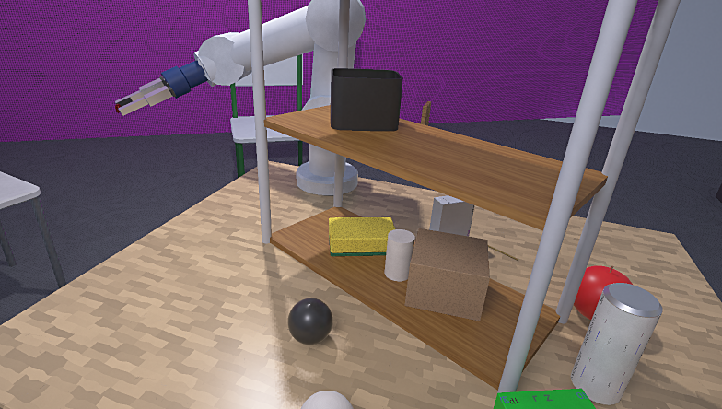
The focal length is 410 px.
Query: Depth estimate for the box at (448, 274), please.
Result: 21 inches
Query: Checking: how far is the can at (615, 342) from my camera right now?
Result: 17 inches
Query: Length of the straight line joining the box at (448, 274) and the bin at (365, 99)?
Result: 10 inches
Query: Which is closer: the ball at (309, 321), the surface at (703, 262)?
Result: The ball at (309, 321)
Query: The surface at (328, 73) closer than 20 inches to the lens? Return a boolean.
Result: False
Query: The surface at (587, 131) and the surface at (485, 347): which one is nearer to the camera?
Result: The surface at (587, 131)
